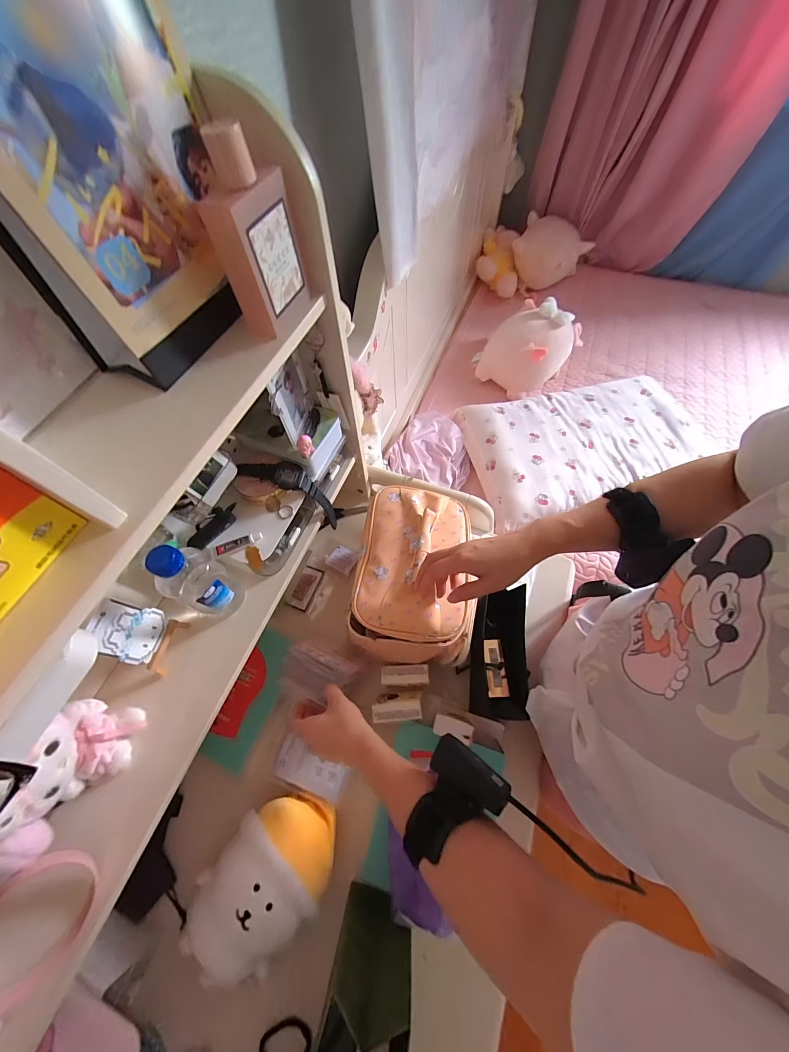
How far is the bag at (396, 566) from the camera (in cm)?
51.8
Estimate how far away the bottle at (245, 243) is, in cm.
28.6
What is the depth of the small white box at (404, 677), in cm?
53.3
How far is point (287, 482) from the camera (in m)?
0.49
